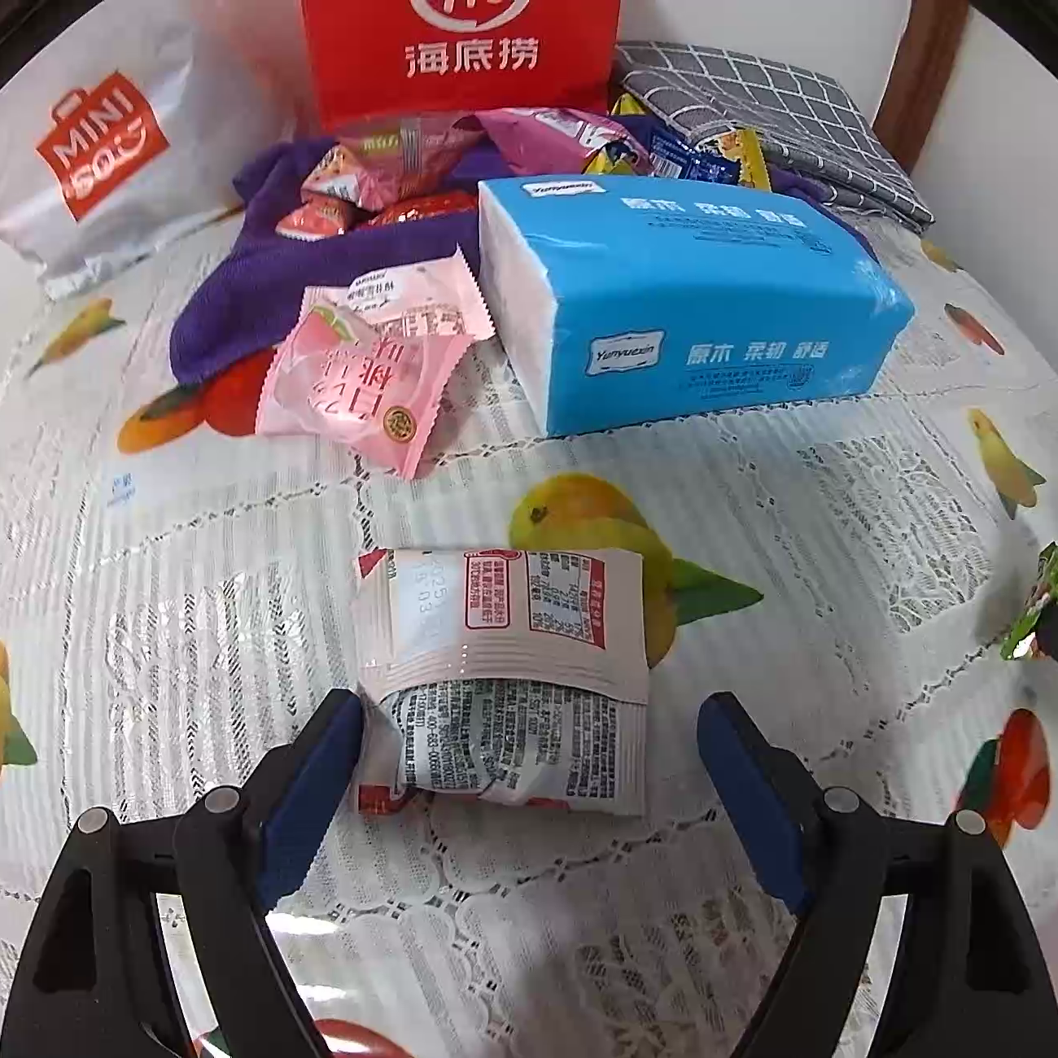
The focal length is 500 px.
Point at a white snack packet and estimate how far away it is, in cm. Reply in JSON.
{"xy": [503, 666], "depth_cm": 10.5}
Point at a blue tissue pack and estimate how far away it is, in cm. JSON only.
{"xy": [639, 299], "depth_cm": 11.6}
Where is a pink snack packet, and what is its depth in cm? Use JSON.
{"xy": [359, 387], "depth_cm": 13.7}
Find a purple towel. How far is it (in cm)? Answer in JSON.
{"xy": [246, 306], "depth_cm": 15.9}
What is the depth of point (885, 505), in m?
0.153
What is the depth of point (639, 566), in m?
0.129
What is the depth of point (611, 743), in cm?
10.9
